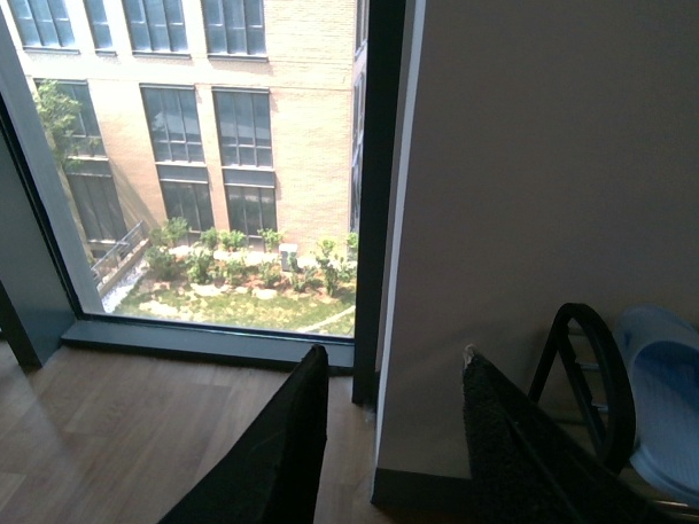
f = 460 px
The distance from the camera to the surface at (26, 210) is 99.1 cm.
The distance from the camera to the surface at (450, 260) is 53.7 cm.
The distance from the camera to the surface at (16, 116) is 89.5 cm.
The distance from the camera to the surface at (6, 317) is 100.8 cm.
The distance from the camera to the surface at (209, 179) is 93.8 cm.
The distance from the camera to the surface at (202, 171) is 92.9 cm.
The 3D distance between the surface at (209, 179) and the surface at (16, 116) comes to 38.9 cm.
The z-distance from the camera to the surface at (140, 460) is 91.3 cm.
